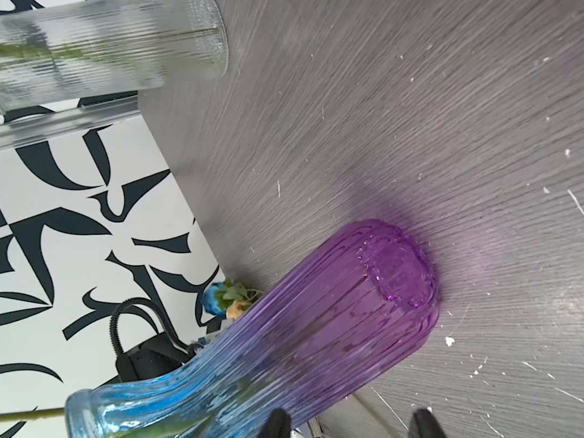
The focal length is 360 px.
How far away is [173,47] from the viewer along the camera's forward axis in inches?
14.96

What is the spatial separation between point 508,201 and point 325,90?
6.44 inches

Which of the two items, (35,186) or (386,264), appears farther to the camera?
(35,186)

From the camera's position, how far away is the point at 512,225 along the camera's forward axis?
0.621 feet

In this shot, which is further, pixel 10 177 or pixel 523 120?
pixel 10 177

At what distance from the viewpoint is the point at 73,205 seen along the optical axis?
0.810m

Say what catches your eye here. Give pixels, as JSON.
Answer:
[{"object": "blue-to-purple glass vase", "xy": [305, 340]}, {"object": "clear ribbed vase", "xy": [92, 42]}]

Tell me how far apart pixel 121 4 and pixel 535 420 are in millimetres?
471

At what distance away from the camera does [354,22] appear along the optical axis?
236 millimetres

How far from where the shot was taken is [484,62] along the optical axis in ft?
0.561

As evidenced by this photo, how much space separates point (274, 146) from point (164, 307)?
550 millimetres

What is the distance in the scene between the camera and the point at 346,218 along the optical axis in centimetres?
33.2

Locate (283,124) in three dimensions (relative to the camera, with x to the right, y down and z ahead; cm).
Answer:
(-0.5, -8.7, 36.4)

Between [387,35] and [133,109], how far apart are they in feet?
2.523

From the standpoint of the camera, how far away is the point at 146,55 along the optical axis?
1.231ft

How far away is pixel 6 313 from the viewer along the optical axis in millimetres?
738

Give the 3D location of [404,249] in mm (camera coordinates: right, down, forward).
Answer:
(81, 21, 249)

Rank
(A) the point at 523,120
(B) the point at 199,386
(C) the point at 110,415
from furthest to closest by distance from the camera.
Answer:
(B) the point at 199,386
(C) the point at 110,415
(A) the point at 523,120
